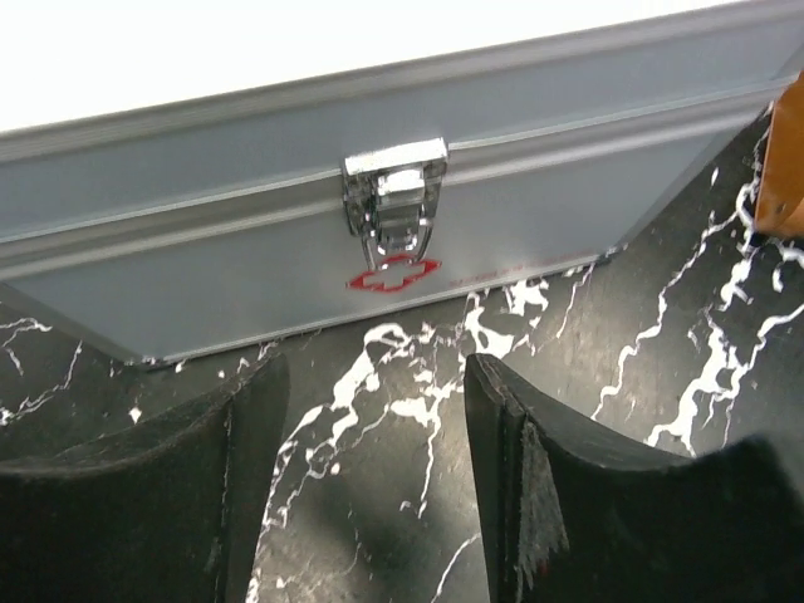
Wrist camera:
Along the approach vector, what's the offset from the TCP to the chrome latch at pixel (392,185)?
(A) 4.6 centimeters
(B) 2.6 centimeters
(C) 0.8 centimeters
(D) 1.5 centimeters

B

